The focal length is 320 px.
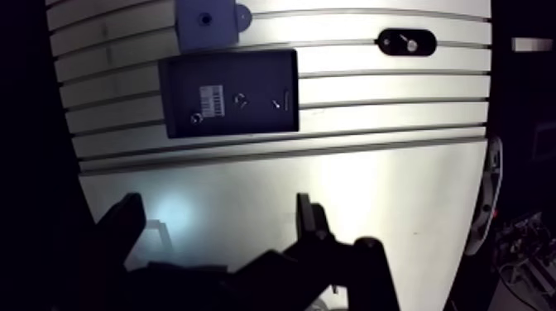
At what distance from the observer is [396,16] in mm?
439

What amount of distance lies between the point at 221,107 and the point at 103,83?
217mm

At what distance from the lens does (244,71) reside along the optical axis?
0.469m

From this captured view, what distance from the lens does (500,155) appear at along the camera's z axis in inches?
20.25

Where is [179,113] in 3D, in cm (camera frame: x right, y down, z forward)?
(-15.2, -8.1, 49.1)

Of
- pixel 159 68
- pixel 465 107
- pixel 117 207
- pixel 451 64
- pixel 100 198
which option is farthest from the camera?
pixel 100 198

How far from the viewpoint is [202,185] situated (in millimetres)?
542

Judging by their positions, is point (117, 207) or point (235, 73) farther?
point (235, 73)

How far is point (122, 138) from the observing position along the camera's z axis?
0.516 meters

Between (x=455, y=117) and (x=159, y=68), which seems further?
(x=455, y=117)

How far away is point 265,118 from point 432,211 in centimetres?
37.5

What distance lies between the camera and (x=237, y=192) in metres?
0.548

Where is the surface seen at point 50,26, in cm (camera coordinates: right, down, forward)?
(-40.4, -24.8, 42.4)

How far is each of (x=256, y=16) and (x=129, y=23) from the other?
0.208m

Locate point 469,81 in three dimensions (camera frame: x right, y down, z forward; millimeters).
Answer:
(351, -149, 479)

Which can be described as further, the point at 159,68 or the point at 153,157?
the point at 153,157

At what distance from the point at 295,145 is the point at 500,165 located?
41.9cm

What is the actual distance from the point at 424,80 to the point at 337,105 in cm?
16.0

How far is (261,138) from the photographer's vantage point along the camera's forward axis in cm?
52.3

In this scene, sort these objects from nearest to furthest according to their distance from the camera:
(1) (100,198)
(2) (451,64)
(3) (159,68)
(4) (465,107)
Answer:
(3) (159,68) < (2) (451,64) < (4) (465,107) < (1) (100,198)

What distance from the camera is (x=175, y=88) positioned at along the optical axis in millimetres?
476

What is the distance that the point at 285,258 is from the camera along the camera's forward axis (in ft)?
0.350

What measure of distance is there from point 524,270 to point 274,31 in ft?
7.518
